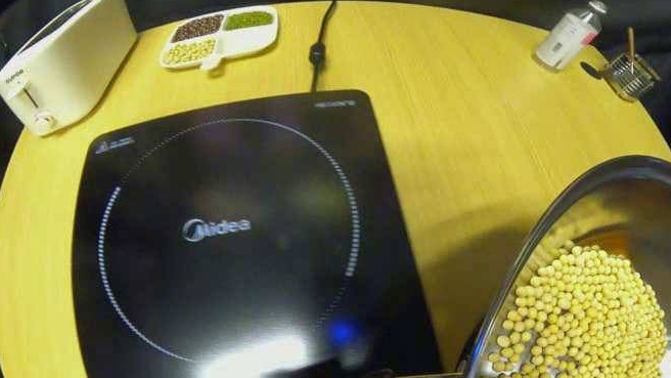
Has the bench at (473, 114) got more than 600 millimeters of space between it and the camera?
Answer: no
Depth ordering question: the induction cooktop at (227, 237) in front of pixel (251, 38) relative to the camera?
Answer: yes
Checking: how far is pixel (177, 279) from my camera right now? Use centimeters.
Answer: roughly 19.7 centimeters
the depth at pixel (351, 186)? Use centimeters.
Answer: roughly 23.6 centimeters
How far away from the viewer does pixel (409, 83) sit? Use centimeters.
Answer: roughly 37.2 centimeters
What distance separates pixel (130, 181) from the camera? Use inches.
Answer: roughly 9.2 inches
